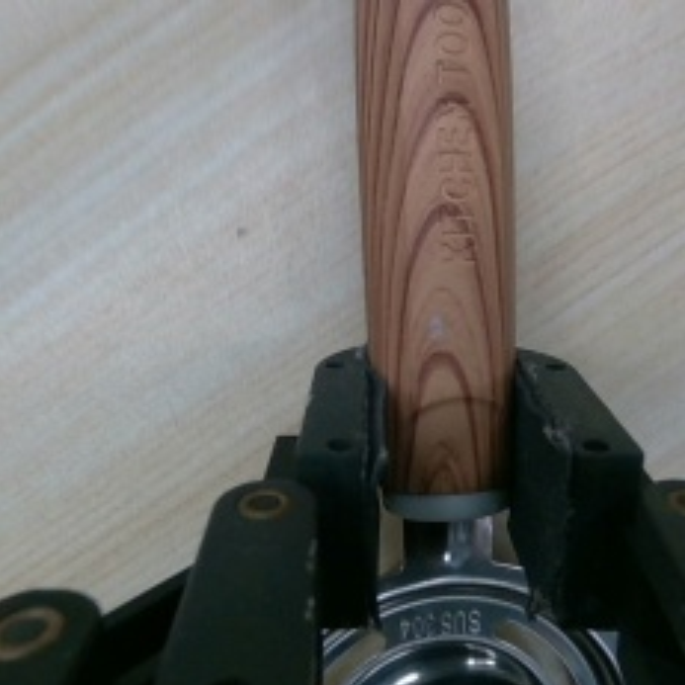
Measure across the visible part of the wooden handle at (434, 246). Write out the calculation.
Actual size ≈ 2.1 cm
Edges: (362, 248), (511, 245)
Size in the image = √((511 − 362)² + (248 − 245)²) = 149 px
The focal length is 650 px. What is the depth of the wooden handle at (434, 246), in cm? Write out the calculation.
Distance from the camera = focal length × actual size / size in the image = 650 × 2.1 / 149 = 9.2 cm
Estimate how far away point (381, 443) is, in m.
0.086
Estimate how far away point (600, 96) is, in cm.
12.8
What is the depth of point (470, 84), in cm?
8.8
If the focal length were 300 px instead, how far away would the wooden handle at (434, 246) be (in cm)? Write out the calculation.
Distance from the camera = focal length × actual size / size in the image = 300 × 2.1 / 149 = 4.2 cm
